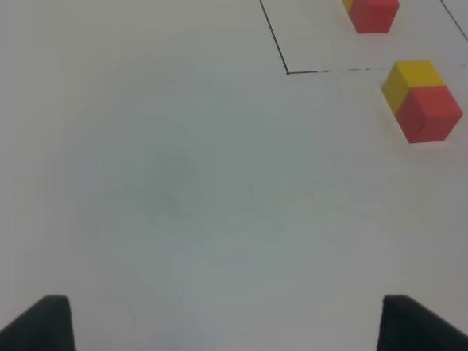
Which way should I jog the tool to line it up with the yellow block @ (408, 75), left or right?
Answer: right
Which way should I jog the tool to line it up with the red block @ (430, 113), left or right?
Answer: right
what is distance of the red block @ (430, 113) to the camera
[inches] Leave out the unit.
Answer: 18.1
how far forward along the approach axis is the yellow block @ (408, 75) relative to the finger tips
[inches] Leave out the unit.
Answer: 15.5
